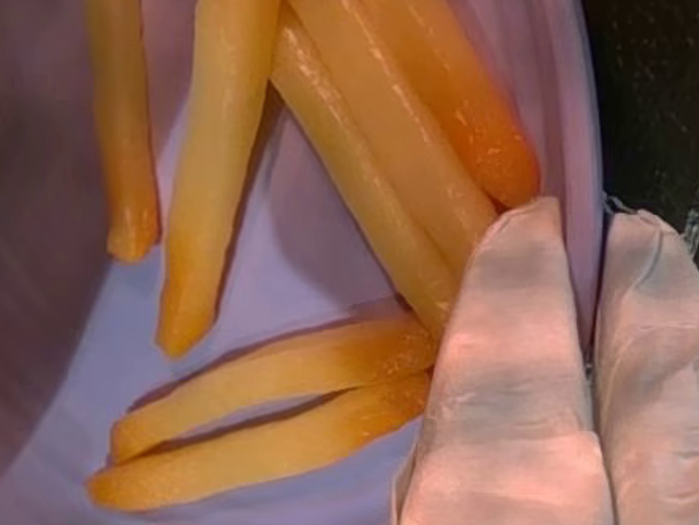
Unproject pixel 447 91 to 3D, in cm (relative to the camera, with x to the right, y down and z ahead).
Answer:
(1.3, -2.2, 13.4)

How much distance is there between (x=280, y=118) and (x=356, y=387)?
4.3 centimetres

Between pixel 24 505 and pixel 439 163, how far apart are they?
0.121 meters

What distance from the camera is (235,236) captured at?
0.579ft

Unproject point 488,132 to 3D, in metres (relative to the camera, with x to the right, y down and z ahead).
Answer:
(0.018, -0.017, 0.132)

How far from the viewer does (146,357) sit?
0.649ft

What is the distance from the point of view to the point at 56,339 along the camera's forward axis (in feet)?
0.696

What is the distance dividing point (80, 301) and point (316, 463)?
0.068 meters

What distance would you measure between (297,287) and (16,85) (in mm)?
75

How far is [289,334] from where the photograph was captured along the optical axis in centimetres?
17.4

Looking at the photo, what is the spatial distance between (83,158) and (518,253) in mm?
116

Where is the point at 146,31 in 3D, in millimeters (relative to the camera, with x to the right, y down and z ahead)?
(-33, -39, 179)

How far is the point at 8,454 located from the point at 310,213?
0.090 m

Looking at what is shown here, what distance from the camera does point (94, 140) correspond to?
20.1 cm

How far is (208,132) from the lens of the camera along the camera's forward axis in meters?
0.158

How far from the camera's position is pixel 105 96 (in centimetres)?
18.1

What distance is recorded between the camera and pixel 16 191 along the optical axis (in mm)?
212

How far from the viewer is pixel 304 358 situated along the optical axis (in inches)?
6.50
